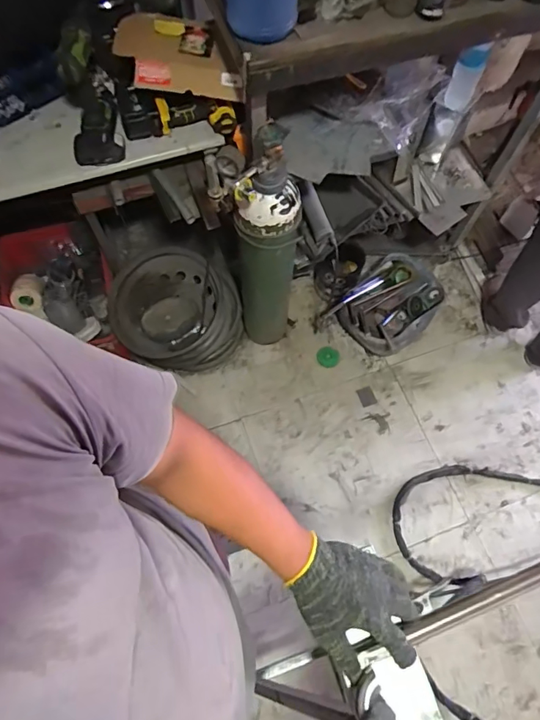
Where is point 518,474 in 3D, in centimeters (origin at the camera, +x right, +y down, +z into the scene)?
(87.1, 40.2, 162.4)

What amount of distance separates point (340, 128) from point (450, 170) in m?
0.61

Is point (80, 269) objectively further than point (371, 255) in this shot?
No

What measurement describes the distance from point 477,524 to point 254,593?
2.561ft

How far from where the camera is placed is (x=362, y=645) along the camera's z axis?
0.58 metres

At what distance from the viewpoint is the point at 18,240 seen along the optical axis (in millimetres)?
1699

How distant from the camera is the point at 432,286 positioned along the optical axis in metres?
1.69

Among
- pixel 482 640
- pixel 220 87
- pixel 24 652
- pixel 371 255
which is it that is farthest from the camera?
pixel 371 255

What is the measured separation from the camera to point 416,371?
1773 millimetres

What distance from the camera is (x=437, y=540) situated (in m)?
1.53

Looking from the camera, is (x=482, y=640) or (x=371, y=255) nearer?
(x=482, y=640)

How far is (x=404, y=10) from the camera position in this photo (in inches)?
38.40

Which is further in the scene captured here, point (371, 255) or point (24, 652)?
point (371, 255)

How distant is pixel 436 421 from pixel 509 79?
1.68 metres

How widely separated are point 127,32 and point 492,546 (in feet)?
6.01

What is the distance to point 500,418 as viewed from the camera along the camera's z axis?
1.72 metres

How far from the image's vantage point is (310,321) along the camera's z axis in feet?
6.17

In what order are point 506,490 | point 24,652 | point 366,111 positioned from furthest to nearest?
point 506,490, point 366,111, point 24,652

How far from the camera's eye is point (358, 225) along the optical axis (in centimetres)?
145.9

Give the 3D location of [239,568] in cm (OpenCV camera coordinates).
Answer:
(-9.4, 64.5, 143.5)

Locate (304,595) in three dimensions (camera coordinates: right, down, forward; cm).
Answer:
(4.3, 29.3, 57.6)

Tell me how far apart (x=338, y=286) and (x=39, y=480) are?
1588 millimetres

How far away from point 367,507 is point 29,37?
1.64 meters
